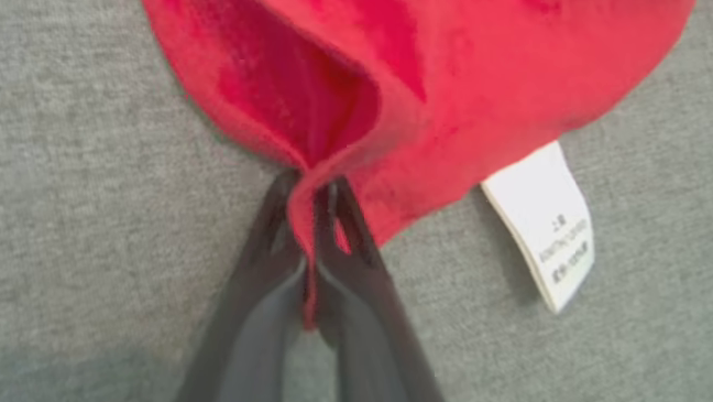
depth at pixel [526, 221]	121 millimeters.
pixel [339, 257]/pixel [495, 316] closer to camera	Pixel [339, 257].
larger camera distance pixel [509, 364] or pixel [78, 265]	Pixel [509, 364].
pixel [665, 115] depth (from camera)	155 millimeters.
